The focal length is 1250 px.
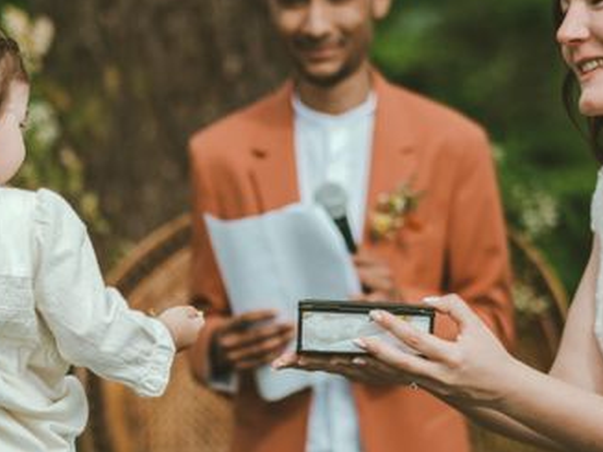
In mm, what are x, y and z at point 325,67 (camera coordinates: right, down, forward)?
(70, -467, 3701)

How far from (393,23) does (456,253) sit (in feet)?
12.3

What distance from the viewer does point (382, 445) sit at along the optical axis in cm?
348

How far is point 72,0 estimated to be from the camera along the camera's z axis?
5.61 meters

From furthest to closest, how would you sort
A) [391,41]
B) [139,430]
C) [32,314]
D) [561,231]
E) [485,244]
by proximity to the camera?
[391,41], [561,231], [139,430], [485,244], [32,314]

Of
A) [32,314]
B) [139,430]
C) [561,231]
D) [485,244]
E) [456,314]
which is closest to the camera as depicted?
[32,314]

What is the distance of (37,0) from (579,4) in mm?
3501

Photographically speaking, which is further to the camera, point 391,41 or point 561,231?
point 391,41

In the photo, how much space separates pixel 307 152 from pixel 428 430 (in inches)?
35.0

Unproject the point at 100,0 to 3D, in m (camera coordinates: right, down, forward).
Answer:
(-0.90, -1.01, 5.59)

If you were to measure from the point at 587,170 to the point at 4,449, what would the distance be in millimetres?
4399

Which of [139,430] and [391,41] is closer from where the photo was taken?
[139,430]

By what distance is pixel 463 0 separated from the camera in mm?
7194

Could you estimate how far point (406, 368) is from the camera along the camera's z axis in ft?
7.85

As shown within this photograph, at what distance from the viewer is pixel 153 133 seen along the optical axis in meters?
5.58

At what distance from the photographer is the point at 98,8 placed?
220 inches

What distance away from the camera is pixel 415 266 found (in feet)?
11.7

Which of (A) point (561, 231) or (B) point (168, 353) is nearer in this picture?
(B) point (168, 353)

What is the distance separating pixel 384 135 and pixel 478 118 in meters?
2.93

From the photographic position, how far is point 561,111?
6644 mm

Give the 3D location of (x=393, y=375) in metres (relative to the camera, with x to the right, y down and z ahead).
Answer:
(0.19, 0.30, 2.55)

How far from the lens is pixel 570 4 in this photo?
283cm

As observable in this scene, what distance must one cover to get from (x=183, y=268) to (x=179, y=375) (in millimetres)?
461
